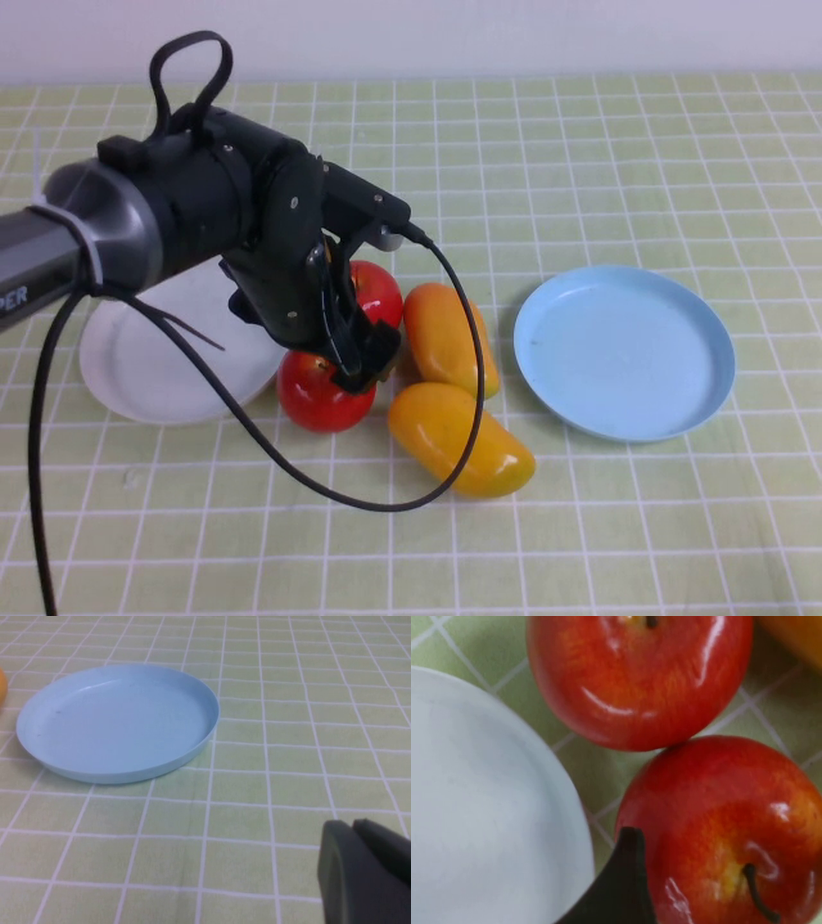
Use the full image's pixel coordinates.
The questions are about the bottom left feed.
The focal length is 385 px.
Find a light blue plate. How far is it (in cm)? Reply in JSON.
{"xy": [115, 718], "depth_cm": 38.0}
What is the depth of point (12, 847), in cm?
27.0
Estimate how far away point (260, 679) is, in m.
0.446
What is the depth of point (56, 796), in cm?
30.7
